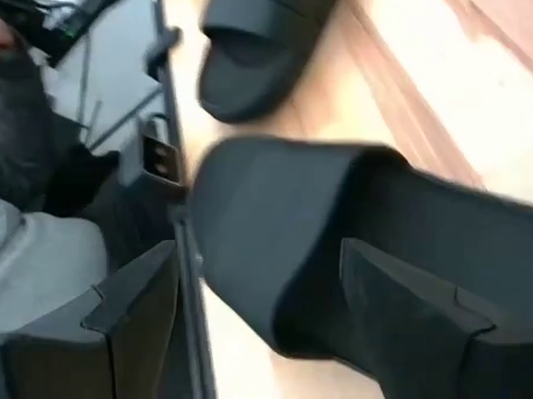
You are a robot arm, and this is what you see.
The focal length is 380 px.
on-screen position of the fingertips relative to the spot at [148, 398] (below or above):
Above
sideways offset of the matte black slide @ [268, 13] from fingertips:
2.0 cm right
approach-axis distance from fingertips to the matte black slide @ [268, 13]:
18.5 cm
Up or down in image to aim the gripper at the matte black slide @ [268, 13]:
Up
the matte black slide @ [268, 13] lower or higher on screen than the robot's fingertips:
Higher
